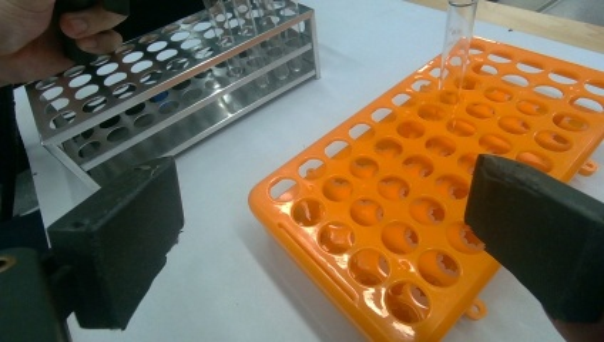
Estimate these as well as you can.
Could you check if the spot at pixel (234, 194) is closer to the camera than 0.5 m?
yes
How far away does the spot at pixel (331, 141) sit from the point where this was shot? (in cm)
20.8 cm.
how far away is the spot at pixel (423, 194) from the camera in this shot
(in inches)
6.7 in from the camera.
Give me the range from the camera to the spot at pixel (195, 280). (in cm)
About 20.7 cm.
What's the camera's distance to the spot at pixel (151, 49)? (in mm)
Looks like 275 mm.
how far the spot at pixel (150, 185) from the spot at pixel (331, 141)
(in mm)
Approximately 145 mm.
